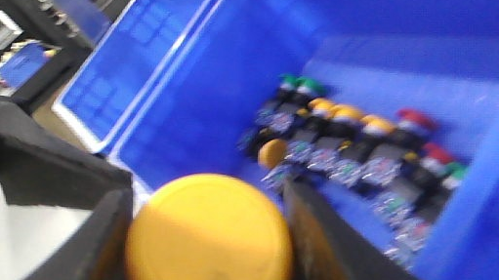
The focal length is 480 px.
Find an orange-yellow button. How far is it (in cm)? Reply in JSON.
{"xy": [209, 256], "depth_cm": 10.2}
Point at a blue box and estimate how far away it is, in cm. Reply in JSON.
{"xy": [97, 104], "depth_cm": 98.1}
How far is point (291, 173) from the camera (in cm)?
52.5
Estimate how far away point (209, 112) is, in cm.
61.6
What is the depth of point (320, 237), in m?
0.088
